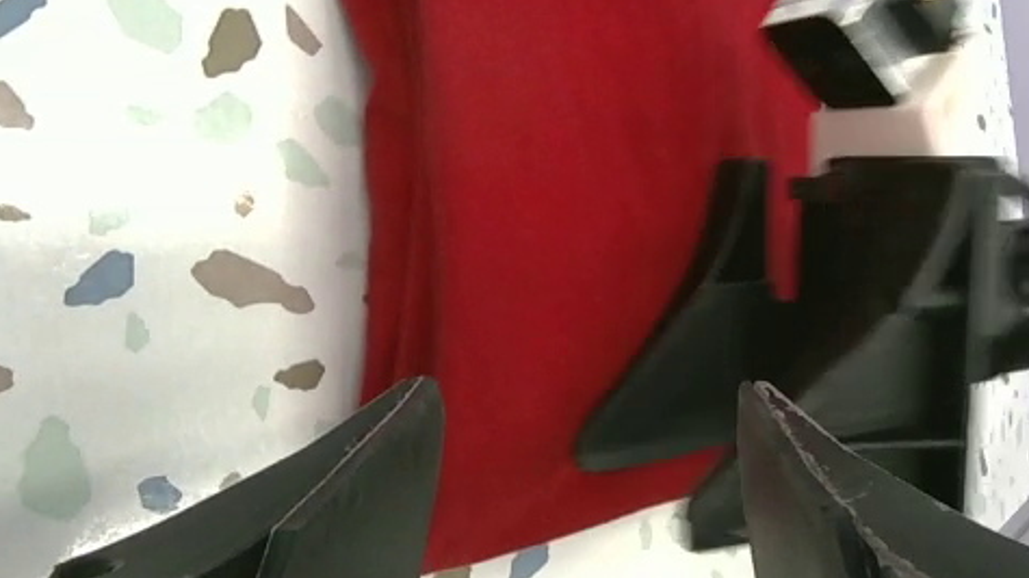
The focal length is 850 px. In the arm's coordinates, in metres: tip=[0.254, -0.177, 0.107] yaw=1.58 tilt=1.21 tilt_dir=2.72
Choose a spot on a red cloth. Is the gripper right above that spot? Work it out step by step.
Red cloth: pixel (568, 57)
Spot straight below the gripper: (302, 397)
Gap right in the image ≈ 0.072 m
Gap up in the image ≈ 0.108 m
Image right, in the arm's axes = (cos(yaw), sin(yaw)) = (cos(1.58), sin(1.58)) = (-0.009, 1.000)
Image up, in the arm's axes = (-sin(yaw), cos(yaw)) = (-1.000, -0.009)
Move = gap right × image right + gap up × image up = 0.072 × (-0.009, 1.000) + 0.108 × (-1.000, -0.009) = (-0.109, 0.071) m
Target = tip + move = (0.254, -0.177) + (-0.109, 0.071) = (0.145, -0.106) m
Distance to move = √((-0.109)² + 0.071²) = 0.130 m
Lined up (within 0.02 m)? 0.130 ≥ 0.02, so no
